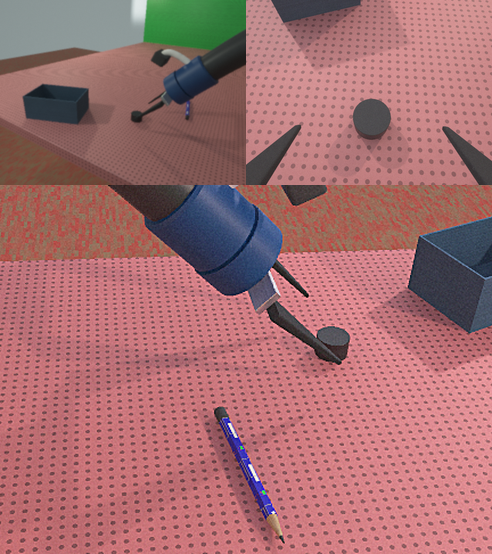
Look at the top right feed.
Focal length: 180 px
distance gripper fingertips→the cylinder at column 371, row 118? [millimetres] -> 14
